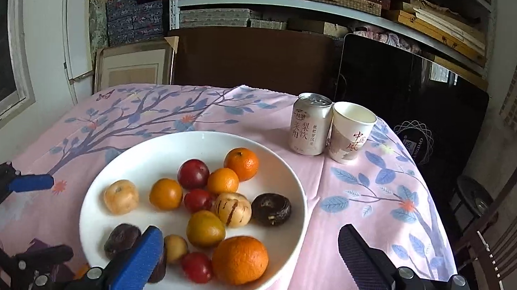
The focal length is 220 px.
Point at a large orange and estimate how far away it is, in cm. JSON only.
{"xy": [242, 161], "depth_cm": 26.6}
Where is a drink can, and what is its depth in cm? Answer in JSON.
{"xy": [310, 126], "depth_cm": 31.7}
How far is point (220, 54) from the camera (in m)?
1.03
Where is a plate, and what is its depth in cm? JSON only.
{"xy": [157, 158], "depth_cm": 29.7}
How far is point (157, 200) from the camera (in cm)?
22.1
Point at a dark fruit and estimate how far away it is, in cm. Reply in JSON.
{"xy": [270, 208], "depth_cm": 22.5}
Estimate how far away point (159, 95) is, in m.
0.51
